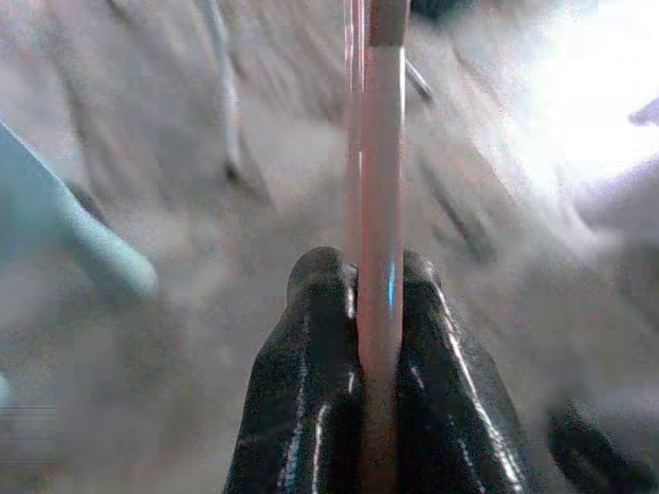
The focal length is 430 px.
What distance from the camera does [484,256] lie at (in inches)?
32.36

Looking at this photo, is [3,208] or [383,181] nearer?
[383,181]

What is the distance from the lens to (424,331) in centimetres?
6.2

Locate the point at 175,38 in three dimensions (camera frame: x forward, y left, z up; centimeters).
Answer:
(90.5, 32.8, 44.3)

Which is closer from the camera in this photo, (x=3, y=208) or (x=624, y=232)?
(x=3, y=208)

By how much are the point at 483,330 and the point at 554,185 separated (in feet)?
1.216

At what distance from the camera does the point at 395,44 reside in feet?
0.227

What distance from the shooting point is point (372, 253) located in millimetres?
66

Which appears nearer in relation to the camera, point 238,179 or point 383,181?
point 383,181

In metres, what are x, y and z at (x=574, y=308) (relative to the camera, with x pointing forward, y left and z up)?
(0.824, -0.476, -0.119)

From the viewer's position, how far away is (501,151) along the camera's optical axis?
919 mm

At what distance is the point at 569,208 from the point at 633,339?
0.920 feet

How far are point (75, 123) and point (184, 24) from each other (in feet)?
1.053

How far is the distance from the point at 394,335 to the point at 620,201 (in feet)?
3.488

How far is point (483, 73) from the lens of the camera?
1.009m

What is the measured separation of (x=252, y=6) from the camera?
3.201ft

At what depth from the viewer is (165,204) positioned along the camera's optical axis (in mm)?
768

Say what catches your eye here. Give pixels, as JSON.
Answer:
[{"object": "pink hanger", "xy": [379, 151]}]
